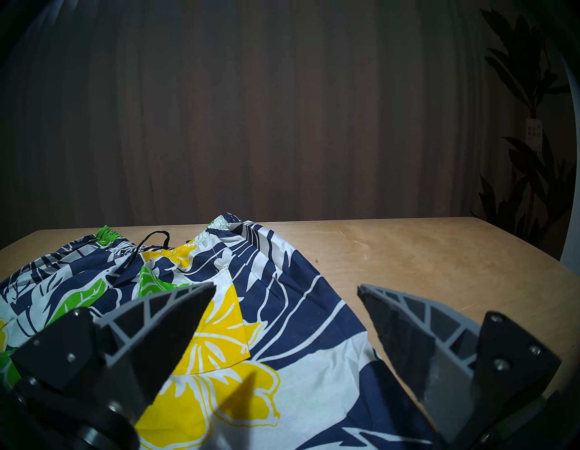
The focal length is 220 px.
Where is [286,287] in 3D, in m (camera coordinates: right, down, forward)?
(-0.001, 0.064, 0.219)

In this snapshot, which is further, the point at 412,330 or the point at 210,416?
the point at 210,416

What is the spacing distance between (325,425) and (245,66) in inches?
42.57

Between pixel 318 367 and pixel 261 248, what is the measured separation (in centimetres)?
15.3

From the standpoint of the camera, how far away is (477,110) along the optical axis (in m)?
0.833

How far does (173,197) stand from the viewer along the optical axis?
102.7cm

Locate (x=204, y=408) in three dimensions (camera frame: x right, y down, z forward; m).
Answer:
(-0.051, 0.116, 0.119)

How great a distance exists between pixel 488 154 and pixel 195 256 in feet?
4.230

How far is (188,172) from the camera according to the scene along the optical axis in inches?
39.03

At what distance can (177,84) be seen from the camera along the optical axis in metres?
0.872

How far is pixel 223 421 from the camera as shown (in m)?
0.112

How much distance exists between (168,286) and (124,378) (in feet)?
0.666

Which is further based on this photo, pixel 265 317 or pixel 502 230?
pixel 502 230

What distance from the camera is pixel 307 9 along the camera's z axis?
2.495 ft

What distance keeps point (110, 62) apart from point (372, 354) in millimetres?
1414

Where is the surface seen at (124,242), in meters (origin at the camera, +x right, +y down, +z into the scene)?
(-0.252, 0.030, 0.316)

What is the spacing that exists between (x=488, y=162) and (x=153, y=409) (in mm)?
1372

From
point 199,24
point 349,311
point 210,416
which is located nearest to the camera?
point 210,416

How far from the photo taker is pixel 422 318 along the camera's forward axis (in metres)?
0.072

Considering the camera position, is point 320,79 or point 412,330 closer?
point 412,330

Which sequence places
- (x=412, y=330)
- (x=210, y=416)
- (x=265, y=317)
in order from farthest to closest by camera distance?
1. (x=265, y=317)
2. (x=210, y=416)
3. (x=412, y=330)

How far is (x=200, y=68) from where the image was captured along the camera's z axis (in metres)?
0.852

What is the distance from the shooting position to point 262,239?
26.7 centimetres
